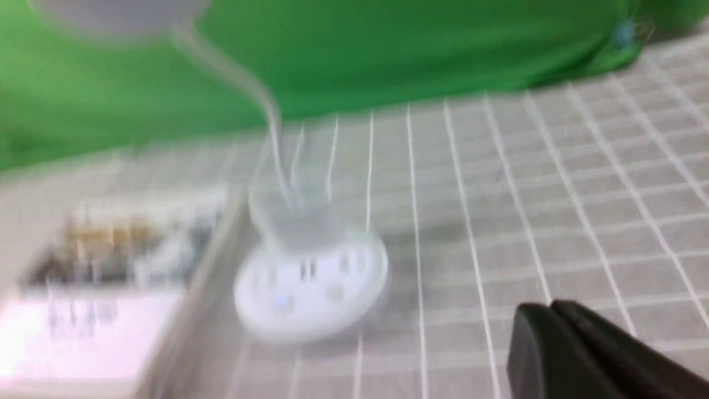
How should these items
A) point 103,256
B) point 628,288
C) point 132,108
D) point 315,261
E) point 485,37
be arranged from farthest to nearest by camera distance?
point 132,108, point 485,37, point 103,256, point 315,261, point 628,288

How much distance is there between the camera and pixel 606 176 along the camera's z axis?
0.477 metres

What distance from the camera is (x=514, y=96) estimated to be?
0.622 metres

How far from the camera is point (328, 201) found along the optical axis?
41.6cm

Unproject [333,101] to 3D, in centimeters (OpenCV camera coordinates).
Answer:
(-4.3, -14.8, 69.1)

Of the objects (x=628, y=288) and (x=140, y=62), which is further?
(x=140, y=62)

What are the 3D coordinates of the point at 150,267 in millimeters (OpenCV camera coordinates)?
(-196, 54, 461)

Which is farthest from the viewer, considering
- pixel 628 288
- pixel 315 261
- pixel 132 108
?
pixel 132 108

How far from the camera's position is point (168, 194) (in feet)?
2.149

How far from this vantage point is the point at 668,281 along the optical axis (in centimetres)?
37.7

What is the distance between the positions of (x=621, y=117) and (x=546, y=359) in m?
0.534

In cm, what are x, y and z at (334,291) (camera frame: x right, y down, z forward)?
(-2.4, 6.6, 39.9)

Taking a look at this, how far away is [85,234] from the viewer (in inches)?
20.46

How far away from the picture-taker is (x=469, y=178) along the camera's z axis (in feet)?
1.712

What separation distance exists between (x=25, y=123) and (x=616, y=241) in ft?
2.745

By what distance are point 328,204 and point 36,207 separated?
521mm

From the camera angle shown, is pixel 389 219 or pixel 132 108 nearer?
pixel 389 219

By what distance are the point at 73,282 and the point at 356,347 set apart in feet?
0.903

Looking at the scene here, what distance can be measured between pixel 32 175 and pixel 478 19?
703 mm

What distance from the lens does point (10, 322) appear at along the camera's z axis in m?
0.444

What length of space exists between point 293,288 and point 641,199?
1.025ft

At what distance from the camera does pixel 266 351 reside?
1.327 feet

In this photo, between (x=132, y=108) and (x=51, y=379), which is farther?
(x=132, y=108)
